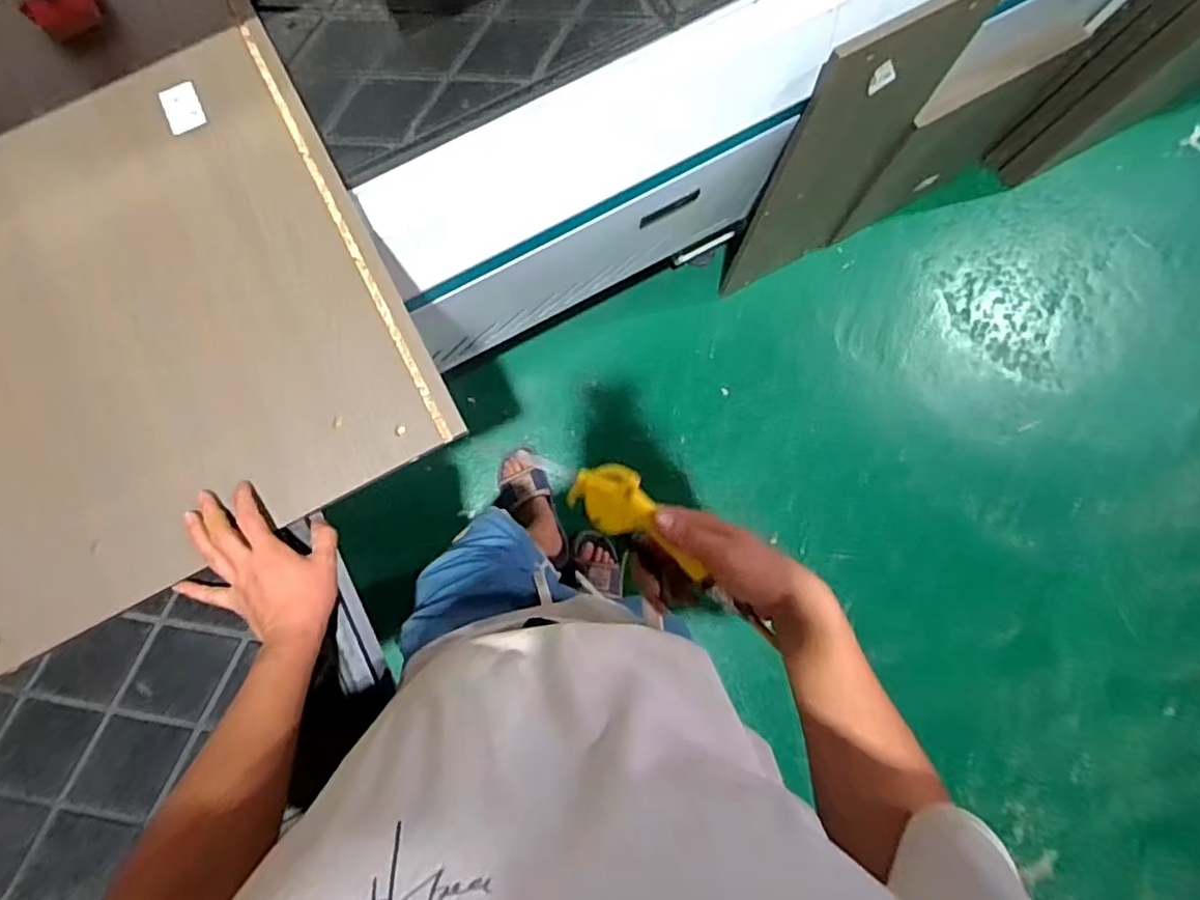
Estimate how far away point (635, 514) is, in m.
0.524
